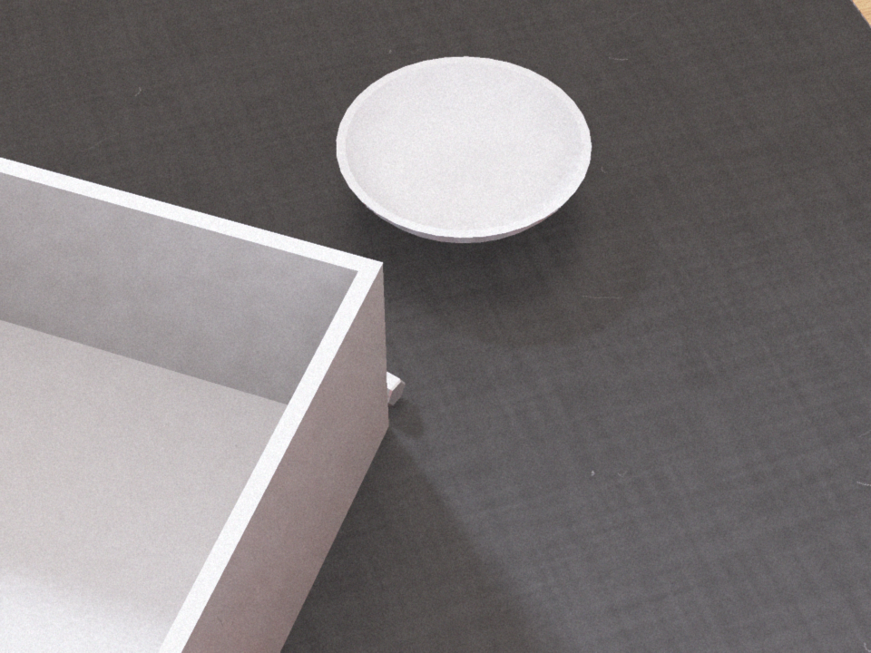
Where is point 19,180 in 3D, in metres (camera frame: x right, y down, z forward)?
(-0.120, -0.042, 0.566)

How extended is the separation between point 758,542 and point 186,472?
0.17 meters

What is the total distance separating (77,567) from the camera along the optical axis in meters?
0.56

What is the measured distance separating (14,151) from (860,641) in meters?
0.33

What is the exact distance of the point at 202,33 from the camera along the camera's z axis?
0.71 m

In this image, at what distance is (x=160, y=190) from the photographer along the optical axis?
664mm

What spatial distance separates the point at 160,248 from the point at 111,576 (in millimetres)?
95

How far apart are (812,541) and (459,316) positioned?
0.13 metres

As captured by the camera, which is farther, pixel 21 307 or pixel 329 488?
pixel 21 307

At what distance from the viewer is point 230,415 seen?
0.60 m

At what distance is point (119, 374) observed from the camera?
0.61 meters

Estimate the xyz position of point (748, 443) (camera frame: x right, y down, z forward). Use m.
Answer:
(0.095, 0.036, 0.595)

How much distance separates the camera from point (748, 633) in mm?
553

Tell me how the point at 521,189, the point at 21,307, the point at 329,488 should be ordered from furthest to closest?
the point at 521,189
the point at 21,307
the point at 329,488

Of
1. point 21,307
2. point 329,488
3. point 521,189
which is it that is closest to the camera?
point 329,488

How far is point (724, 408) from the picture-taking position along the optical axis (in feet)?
1.98

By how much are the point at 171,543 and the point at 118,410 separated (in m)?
0.05

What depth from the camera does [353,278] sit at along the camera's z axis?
544mm

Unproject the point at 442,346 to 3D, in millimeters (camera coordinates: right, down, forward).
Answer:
(2, 6, 620)

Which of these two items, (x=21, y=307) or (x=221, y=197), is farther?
(x=221, y=197)

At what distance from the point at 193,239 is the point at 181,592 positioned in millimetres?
100

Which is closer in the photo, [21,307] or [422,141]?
[21,307]

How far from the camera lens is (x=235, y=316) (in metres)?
0.58
